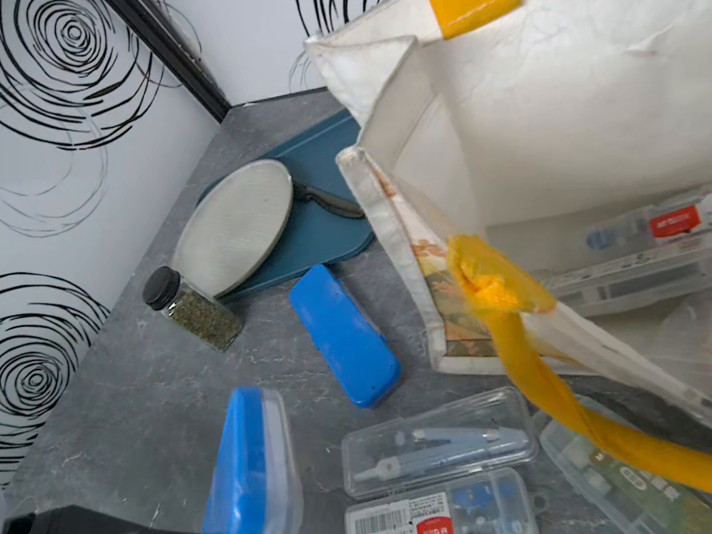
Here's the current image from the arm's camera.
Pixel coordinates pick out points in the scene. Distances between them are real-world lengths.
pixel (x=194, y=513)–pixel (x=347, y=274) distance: 26.1 cm.
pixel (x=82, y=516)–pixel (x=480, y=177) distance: 28.3 cm.
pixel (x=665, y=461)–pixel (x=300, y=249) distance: 37.9 cm.
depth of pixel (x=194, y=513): 43.3 cm.
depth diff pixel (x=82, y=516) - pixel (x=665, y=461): -4.6 cm.
